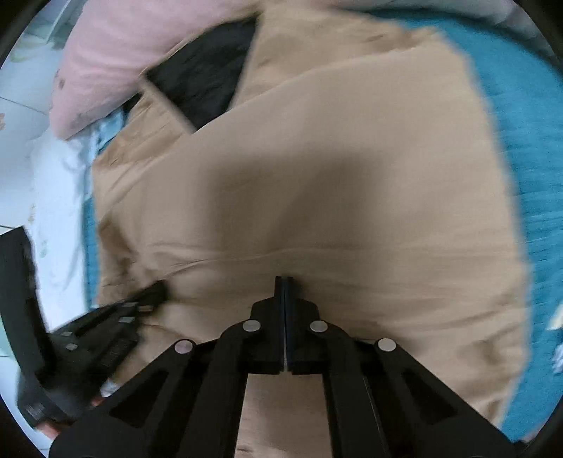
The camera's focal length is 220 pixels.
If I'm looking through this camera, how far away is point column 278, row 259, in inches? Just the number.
5.2

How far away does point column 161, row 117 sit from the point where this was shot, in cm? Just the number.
18.8

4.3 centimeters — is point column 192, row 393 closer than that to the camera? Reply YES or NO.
NO.

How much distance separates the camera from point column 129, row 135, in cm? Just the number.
20.9

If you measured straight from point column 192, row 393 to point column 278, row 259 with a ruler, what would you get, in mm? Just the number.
90

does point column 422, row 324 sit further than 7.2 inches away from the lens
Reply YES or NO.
NO.

